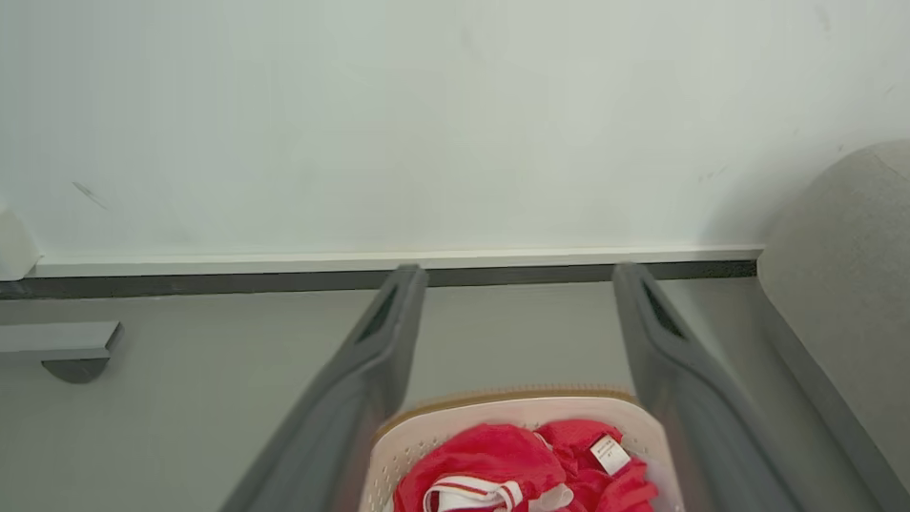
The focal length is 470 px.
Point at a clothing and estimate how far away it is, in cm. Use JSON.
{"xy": [513, 495], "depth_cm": 36.7}
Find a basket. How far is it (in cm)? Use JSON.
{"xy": [416, 431], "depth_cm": 42.4}
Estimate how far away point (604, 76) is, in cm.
56.8
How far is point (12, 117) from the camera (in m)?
0.494
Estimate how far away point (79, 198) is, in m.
0.566
